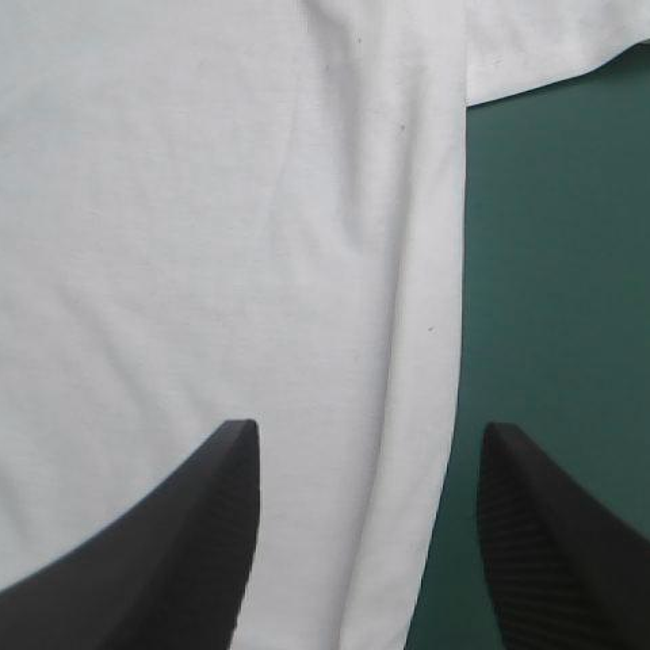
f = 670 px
fingertips to the T-shirt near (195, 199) along approach axis	25.4 centimetres
the sleeve in-plane end effector correction	right by 8.9 centimetres / up by 7.1 centimetres
the sleeve forward offset from fingertips along the gripper's pointing direction	29.4 centimetres
the T-shirt L/R of the fingertips	left
